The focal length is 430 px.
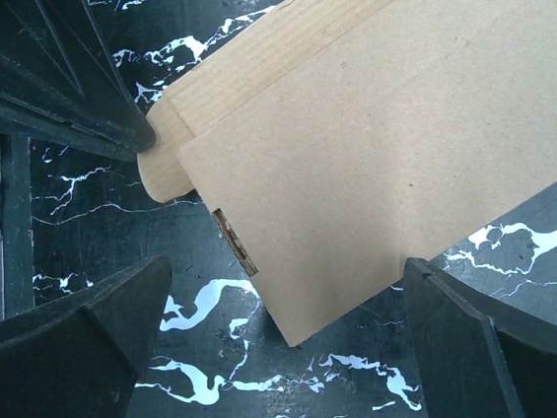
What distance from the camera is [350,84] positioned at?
16.2cm

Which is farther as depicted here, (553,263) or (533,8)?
(553,263)

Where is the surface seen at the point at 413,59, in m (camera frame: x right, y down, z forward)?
(0.051, -0.056, 0.158)

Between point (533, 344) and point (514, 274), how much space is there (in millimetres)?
142

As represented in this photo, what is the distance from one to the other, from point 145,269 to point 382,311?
0.121 metres

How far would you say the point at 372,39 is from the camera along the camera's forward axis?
0.162 metres

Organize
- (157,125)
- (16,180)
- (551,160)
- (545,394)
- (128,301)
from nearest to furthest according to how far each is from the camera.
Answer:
(545,394) < (128,301) < (551,160) < (157,125) < (16,180)

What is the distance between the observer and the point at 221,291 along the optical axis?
0.225 metres

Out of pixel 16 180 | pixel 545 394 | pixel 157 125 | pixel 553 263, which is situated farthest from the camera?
pixel 16 180

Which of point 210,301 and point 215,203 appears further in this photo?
point 210,301

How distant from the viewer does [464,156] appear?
0.152 metres

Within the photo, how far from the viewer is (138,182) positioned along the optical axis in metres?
0.241

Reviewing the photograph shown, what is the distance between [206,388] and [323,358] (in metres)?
0.064

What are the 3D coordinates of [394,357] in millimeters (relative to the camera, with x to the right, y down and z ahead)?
(56, 72, 202)

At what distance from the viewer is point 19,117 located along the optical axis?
175 millimetres

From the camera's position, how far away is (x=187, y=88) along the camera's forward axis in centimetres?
21.3

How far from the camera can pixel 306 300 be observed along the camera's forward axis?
160mm

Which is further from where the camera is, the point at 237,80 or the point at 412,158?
the point at 237,80

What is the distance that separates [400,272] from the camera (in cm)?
15.3

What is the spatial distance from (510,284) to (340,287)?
0.092 metres

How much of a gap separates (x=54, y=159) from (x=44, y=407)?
206mm

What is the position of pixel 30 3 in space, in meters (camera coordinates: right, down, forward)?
(-0.095, -0.079, 0.170)

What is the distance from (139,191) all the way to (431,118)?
0.160m
